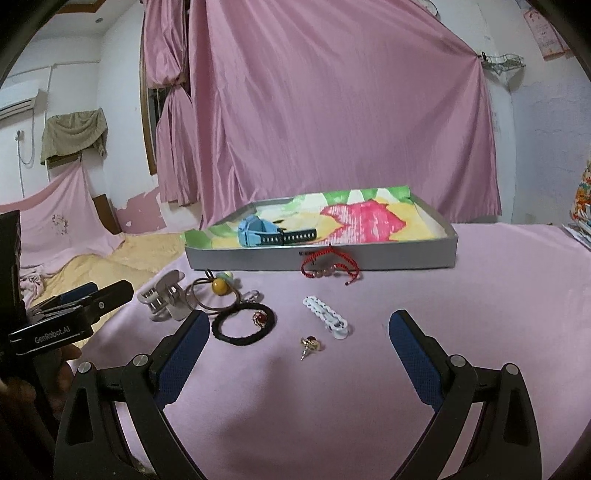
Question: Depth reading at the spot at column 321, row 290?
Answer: 221 mm

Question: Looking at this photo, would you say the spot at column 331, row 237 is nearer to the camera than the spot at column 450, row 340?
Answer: No

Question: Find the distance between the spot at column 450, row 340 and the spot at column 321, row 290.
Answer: 131 mm

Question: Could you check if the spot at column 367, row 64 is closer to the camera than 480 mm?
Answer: No

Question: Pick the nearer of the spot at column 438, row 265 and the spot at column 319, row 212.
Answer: The spot at column 438, row 265

